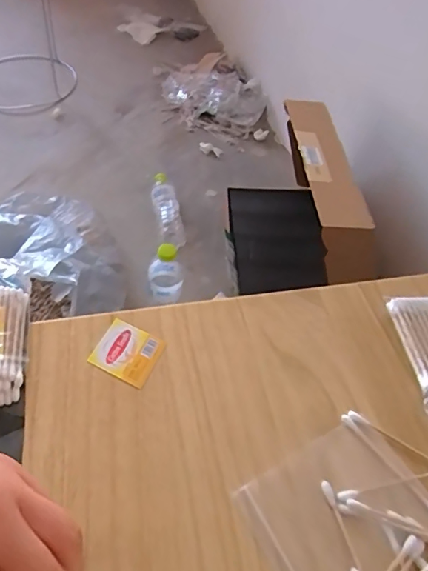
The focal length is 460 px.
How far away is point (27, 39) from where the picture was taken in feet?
5.690

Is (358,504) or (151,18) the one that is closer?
(358,504)

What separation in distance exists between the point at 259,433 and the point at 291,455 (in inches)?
0.86

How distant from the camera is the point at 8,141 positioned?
1279 mm

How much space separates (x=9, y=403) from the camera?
0.995 feet

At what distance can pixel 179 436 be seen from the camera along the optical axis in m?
0.308

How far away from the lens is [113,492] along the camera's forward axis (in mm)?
286

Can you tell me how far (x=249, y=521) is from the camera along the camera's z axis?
0.288m

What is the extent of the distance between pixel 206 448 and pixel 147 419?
4.0cm

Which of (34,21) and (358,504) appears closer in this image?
(358,504)

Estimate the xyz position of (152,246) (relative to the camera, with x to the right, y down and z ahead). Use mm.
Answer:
(-137, -91, 1024)

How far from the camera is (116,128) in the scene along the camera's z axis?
1341 mm

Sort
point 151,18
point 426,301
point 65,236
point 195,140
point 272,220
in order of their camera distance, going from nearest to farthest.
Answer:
point 426,301, point 65,236, point 272,220, point 195,140, point 151,18

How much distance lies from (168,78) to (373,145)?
74.3 centimetres

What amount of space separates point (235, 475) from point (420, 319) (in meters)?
0.174

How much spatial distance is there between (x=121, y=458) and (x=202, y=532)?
0.059 metres

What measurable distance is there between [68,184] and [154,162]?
0.811 feet

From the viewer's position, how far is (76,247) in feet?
2.682

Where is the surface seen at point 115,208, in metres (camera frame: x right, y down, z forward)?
(-0.241, -0.191, 1.108)

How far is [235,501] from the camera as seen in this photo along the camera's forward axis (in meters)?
0.293

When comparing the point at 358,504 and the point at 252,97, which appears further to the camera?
the point at 252,97

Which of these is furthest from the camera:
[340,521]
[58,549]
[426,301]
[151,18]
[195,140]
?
[151,18]

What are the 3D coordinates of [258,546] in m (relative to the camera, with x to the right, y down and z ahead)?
(0.022, 0.138, 0.282)
